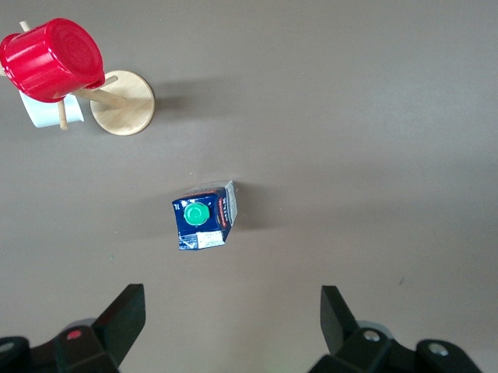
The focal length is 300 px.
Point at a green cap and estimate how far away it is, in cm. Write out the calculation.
Pixel: (196, 214)
Edge pixels: (184, 216), (209, 211)
Size in pixels = sqrt((209 - 184)^2 + (216 - 211)^2) = 25 px
Actual size: about 3.6 cm
Depth = focal length * actual size / size in pixels = 300 * 3.6 / 25 = 43.2 cm
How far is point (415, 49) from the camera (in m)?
0.58
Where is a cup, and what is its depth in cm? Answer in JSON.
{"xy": [43, 114], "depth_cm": 43.9}
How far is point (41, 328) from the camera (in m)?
0.68
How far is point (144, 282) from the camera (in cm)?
65.8
